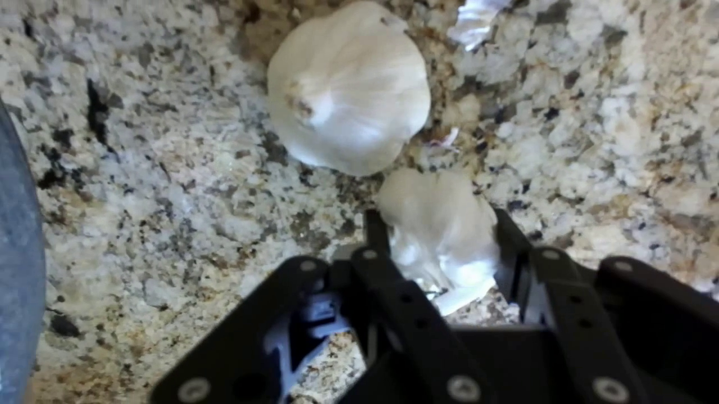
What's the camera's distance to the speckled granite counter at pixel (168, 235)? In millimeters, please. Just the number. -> 203
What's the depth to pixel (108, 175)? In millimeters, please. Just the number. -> 191
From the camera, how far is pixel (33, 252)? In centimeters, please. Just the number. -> 12.9
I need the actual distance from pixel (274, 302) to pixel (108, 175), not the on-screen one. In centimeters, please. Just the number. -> 13.6
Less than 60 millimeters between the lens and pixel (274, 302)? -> No.
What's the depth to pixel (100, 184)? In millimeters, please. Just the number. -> 193
